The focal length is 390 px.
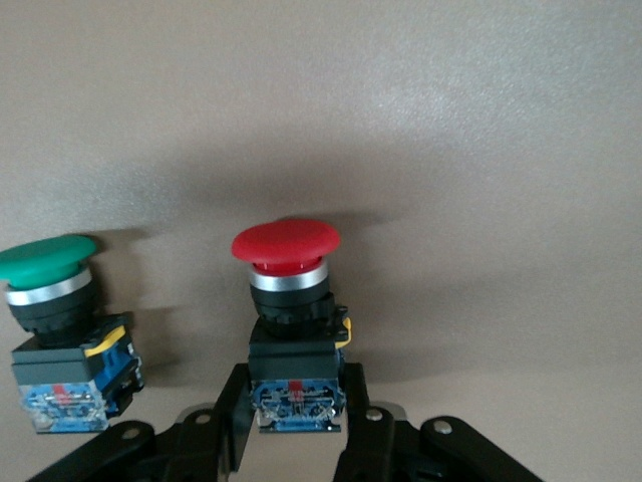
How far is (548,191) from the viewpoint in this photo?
143mm

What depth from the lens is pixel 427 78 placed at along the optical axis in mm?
138

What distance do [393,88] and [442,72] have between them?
18 mm

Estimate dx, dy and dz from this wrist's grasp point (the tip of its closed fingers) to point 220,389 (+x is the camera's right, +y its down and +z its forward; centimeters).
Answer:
(-3.8, 0.9, 1.8)

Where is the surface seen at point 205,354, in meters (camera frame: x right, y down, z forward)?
(-0.054, 0.052, 0.178)

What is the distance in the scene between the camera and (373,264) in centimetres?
15.8

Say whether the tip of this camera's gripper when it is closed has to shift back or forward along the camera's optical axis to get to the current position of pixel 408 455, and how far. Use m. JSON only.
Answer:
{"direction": "back", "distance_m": 0.059}

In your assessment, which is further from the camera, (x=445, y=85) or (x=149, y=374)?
(x=149, y=374)

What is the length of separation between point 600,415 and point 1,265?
24.7cm

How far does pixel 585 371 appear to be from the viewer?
160mm

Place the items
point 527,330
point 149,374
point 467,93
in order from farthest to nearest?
1. point 149,374
2. point 527,330
3. point 467,93

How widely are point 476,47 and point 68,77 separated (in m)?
0.154

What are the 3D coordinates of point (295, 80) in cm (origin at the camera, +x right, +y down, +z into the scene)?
(-1.0, -6.0, 14.3)

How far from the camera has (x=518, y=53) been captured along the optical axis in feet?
0.435

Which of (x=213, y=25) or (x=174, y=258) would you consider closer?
(x=213, y=25)

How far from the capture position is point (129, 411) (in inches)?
7.53

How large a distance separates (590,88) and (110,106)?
0.178 m

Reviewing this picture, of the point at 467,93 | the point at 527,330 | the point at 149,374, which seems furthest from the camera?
the point at 149,374

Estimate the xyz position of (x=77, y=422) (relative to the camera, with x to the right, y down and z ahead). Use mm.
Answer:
(-102, 75, 160)

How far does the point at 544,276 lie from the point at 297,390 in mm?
106

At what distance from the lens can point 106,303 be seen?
17.7 centimetres

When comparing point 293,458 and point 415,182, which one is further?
point 293,458

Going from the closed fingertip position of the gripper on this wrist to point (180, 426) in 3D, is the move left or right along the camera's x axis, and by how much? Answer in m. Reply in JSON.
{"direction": "left", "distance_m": 0.032}

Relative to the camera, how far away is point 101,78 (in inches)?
5.90

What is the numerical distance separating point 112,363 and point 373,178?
13.6 cm

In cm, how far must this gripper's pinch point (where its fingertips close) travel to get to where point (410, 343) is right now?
5.1

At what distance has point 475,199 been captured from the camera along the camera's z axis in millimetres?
147
